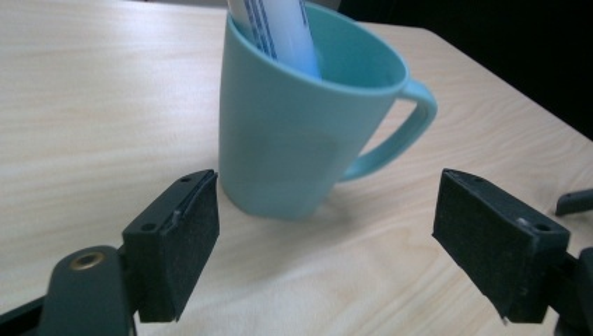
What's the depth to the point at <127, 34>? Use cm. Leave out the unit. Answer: 27.9
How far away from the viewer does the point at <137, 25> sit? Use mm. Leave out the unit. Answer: 295
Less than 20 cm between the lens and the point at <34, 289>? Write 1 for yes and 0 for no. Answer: 1
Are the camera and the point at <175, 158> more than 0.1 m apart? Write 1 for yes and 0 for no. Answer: 1
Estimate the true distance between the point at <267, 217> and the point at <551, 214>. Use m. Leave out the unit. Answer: 0.279
